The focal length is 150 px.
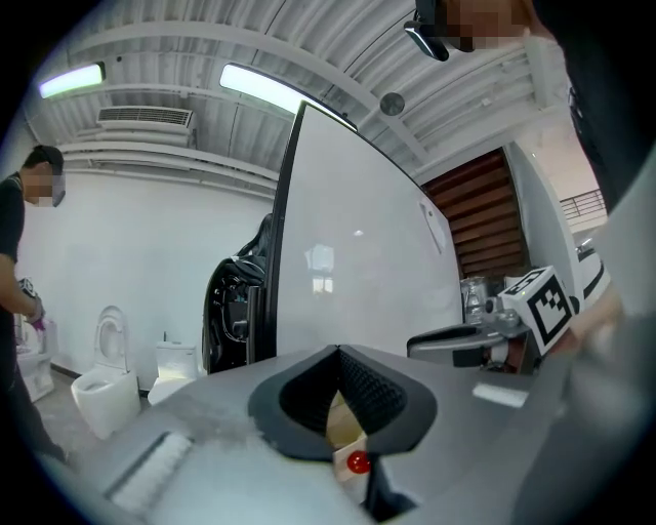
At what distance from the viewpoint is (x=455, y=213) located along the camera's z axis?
1.986m

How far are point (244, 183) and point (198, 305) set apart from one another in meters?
1.654

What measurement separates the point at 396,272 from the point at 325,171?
0.320 meters

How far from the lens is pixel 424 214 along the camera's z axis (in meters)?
0.673

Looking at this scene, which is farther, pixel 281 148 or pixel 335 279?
pixel 281 148

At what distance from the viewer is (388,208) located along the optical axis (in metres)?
0.463

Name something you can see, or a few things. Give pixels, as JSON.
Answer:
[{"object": "box", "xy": [340, 432]}]

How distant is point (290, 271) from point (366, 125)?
1.865m

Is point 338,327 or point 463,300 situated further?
point 463,300

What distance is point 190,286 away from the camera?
140.6 centimetres

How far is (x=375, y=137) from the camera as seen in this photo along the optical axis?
4.626 feet

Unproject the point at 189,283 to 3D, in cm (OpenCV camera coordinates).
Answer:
(-164.5, 22.1, 140.4)

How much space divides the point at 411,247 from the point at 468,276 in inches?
119.94

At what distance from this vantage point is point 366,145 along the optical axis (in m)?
0.488

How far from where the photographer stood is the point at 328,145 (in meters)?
0.356

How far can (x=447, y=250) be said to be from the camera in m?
0.814

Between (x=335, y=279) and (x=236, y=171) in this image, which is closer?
(x=335, y=279)

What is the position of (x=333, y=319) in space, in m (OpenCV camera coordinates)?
(0.004, 0.098, 0.266)
